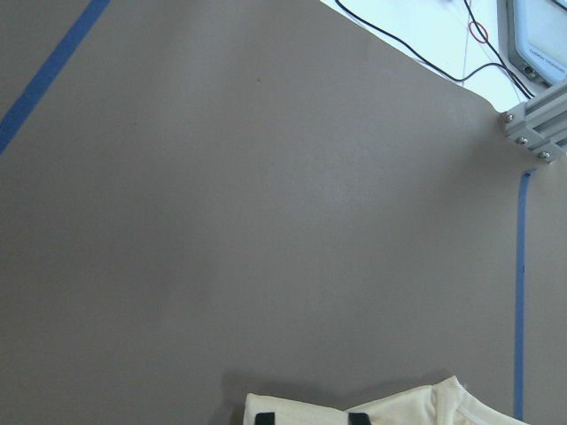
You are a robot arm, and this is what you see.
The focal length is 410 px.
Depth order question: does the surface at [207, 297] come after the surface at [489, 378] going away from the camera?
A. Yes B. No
B.
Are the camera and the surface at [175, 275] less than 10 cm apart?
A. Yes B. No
B.
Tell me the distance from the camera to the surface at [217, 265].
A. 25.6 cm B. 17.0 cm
A.
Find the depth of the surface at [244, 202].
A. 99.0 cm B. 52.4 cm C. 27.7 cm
C.
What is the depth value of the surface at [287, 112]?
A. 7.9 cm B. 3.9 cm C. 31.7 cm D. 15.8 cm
C.
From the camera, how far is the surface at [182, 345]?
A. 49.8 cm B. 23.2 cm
B.
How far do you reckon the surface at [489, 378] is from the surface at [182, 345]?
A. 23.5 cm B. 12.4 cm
A.
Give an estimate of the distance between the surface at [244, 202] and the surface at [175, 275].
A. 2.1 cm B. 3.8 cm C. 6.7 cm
C.
